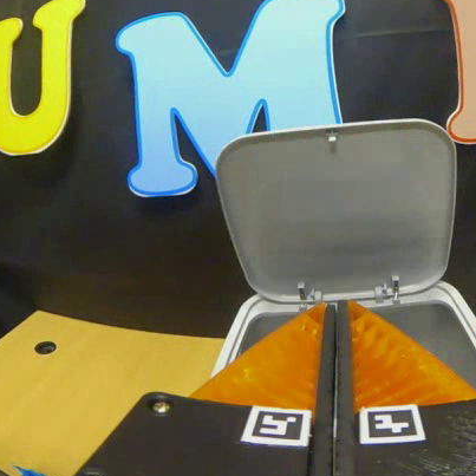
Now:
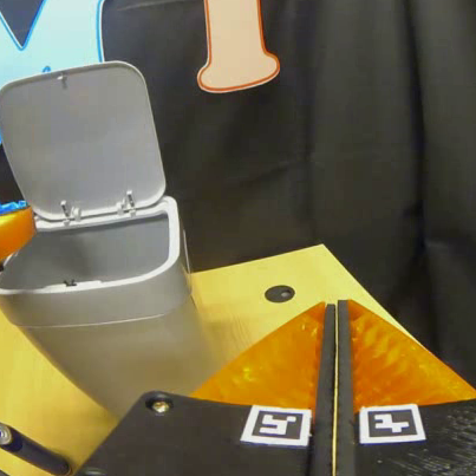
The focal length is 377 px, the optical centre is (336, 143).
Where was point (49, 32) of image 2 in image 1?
[263, 57]
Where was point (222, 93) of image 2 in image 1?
[470, 144]
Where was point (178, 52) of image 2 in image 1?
[423, 91]
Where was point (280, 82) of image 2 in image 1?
out of view
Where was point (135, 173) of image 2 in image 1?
[409, 254]
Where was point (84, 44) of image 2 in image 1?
[311, 75]
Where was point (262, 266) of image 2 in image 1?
hidden
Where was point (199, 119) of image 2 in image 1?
hidden
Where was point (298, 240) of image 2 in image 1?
out of view
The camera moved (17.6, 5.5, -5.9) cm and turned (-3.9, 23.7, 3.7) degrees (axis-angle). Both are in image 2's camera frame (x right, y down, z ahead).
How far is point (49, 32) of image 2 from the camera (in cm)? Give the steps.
Same point in image 1: (263, 57)
Lens distortion: too large to triangulate
Depth ≈ 47.6 cm
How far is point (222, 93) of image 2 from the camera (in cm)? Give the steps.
Same point in image 1: (470, 144)
Lens distortion: too large to triangulate
Depth ≈ 66.5 cm
